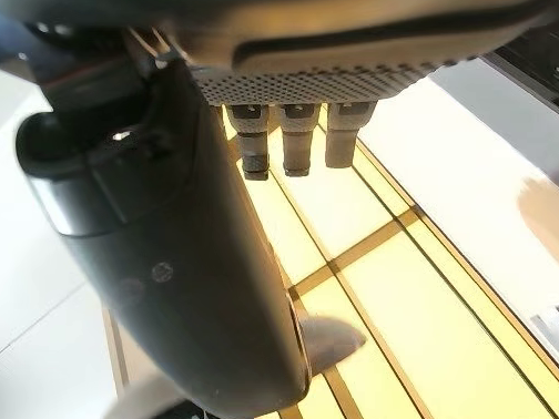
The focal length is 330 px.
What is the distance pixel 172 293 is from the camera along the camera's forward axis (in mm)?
65

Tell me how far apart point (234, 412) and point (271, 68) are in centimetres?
8.8

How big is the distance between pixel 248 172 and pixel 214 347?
103 millimetres

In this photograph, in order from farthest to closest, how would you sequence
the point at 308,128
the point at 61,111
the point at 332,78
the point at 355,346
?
1. the point at 355,346
2. the point at 308,128
3. the point at 332,78
4. the point at 61,111

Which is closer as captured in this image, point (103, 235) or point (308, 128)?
point (103, 235)

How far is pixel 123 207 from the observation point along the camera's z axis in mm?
55

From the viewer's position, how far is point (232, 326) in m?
0.073

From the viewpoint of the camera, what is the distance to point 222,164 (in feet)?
0.210

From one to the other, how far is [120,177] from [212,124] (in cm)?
1.9

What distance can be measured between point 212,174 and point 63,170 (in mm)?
24

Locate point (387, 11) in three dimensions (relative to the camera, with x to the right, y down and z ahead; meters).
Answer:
(0.015, -0.028, 0.050)

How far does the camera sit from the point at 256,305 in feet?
0.248

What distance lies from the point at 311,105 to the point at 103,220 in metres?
0.090

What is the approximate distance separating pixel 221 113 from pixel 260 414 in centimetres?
10.7

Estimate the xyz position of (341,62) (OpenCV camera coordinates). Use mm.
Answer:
(11, -26, 63)

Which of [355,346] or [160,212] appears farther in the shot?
[355,346]

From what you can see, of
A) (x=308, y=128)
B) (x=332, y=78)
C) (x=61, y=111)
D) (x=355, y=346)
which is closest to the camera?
(x=61, y=111)

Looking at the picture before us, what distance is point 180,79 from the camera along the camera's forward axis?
0.056m

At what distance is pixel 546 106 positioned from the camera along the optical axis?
29.2cm

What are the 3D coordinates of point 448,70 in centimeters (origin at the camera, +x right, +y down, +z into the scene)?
(16.3, -13.4, 34.5)

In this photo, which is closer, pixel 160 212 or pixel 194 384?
pixel 160 212

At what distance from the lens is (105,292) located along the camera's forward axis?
0.214 ft

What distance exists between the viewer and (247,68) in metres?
0.062
